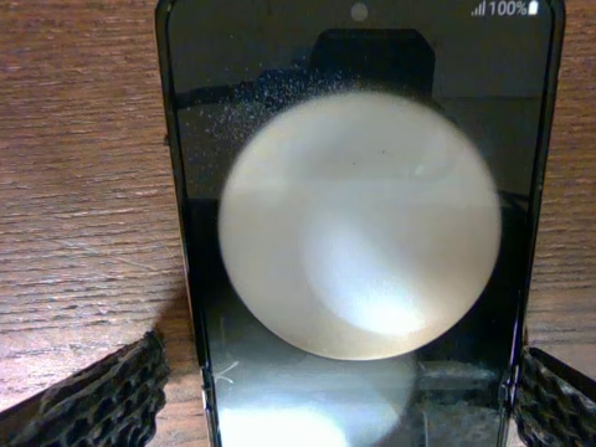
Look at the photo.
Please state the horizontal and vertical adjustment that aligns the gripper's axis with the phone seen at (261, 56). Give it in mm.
15mm left; 67mm up.

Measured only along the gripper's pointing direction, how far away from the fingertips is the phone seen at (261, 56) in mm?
12mm.

